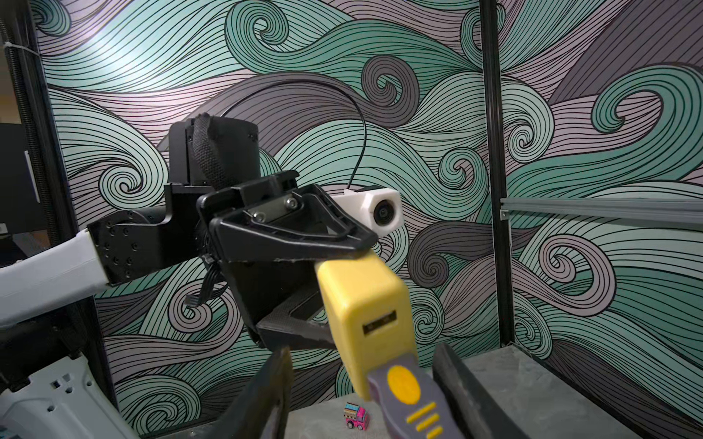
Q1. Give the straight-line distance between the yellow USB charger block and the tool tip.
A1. 3.2 centimeters

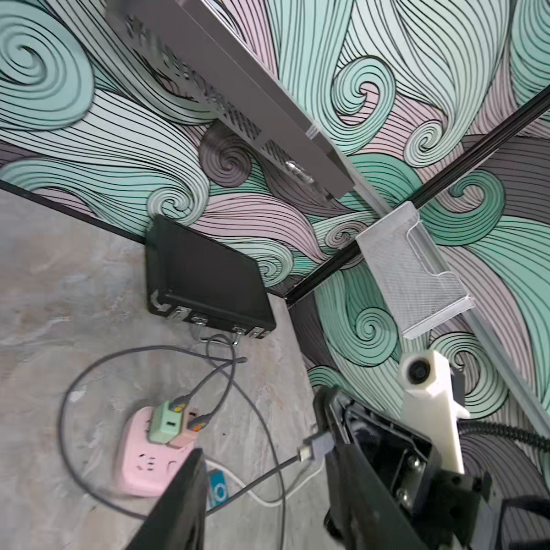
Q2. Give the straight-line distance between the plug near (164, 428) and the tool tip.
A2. 35.8 centimeters

